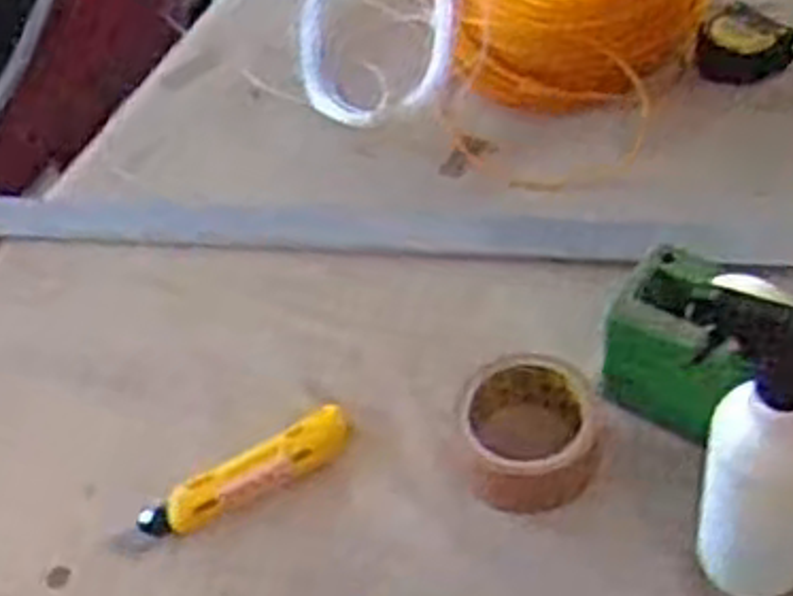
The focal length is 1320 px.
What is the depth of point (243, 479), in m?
0.85
